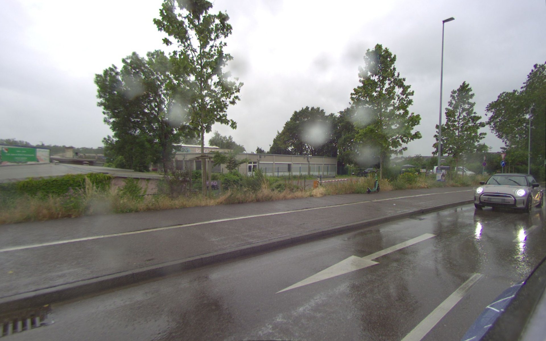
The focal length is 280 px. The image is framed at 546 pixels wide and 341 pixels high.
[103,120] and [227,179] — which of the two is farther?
[103,120]

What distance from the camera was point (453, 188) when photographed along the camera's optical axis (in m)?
19.1

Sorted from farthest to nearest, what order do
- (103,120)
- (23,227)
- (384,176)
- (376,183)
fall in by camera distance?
(103,120) > (384,176) > (376,183) > (23,227)

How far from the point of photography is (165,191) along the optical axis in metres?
9.56

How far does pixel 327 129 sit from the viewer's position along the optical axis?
67713mm

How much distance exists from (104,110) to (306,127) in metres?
50.4

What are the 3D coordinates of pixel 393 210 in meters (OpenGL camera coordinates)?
(4.12, -1.39, -9.41)

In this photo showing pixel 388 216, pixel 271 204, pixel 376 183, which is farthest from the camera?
pixel 376 183

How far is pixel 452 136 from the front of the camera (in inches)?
987

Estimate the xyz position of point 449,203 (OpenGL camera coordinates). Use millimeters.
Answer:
(7472, -1430, -11720)

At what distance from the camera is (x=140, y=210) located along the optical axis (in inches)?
307

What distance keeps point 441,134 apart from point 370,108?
24.5 feet

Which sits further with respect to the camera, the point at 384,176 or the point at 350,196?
the point at 384,176

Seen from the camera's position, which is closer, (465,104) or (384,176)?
(384,176)

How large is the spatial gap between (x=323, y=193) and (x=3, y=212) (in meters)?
10.7

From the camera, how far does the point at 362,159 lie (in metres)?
59.4

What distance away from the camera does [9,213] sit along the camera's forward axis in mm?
6263

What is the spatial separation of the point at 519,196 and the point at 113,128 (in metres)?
33.4

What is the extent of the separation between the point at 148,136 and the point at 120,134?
273 cm

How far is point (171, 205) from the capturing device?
837 centimetres

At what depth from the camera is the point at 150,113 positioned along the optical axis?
103ft

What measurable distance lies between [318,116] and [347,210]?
63996 mm

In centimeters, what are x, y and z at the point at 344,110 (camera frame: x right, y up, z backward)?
(1720, 1244, -6488)
